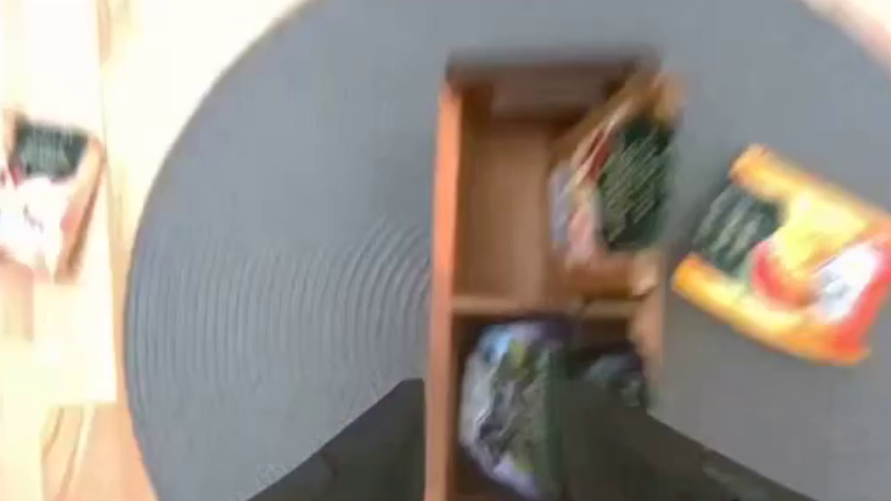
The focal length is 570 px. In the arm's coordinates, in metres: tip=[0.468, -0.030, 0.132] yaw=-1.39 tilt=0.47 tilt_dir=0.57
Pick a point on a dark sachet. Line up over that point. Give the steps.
Dark sachet: at (516, 409)
Spot straight below the gripper: (524, 381)
Error right in the image ≈ -0.003 m
Error up in the image ≈ -0.010 m
Image right, in the arm's axes = (cos(yaw), sin(yaw)) = (cos(-1.39), sin(-1.39)) = (0.180, -0.984)
Image up, in the arm's axes = (-sin(yaw), cos(yaw)) = (0.984, 0.180)
Move = error right × image right + error up × image up = -0.003 × (0.180, -0.984) + (-0.010) × (0.984, 0.180) = (-0.010, 0.001) m
Goal = tip + move = (0.468, -0.030) + (-0.010, 0.001) = (0.458, -0.029) m
Distance to move = √((-0.010)² + 0.001²) = 0.010 m
Lined up to begin with (within 0.02 m)? 0.010 < 0.02, so yes
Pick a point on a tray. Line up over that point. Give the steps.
Tray: at (441, 339)
Spot straight below the gripper: (524, 381)
Error right in the image ≈ -0.030 m
Error up in the image ≈ 0.015 m
Image right, in the arm's axes = (cos(yaw), sin(yaw)) = (cos(-1.39), sin(-1.39)) = (0.180, -0.984)
Image up, in the arm's axes = (-sin(yaw), cos(yaw)) = (0.984, 0.180)
Move = error right × image right + error up × image up = -0.030 × (0.180, -0.984) + 0.015 × (0.984, 0.180) = (0.009, 0.032) m
Goal = tip + move = (0.468, -0.030) + (0.009, 0.032) = (0.477, 0.002) m
Distance to move = √(0.009² + 0.032²) = 0.033 m
Lined up to begin with (within 0.02 m)? 0.033 ≥ 0.02, so no
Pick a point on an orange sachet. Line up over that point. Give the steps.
Orange sachet: at (797, 252)
Spot straight below the gripper: (524, 381)
Error right in the image ≈ 0.104 m
Error up in the image ≈ 0.049 m
Image right, in the arm's axes = (cos(yaw), sin(yaw)) = (cos(-1.39), sin(-1.39)) = (0.180, -0.984)
Image up, in the arm's axes = (-sin(yaw), cos(yaw)) = (0.984, 0.180)
Move = error right × image right + error up × image up = 0.104 × (0.180, -0.984) + 0.049 × (0.984, 0.180) = (0.067, -0.094) m
Goal = tip + move = (0.468, -0.030) + (0.067, -0.094) = (0.535, -0.124) m
Distance to move = √(0.067² + (-0.094)²) = 0.115 m
Lined up to begin with (within 0.02 m)? 0.115 ≥ 0.02, so no
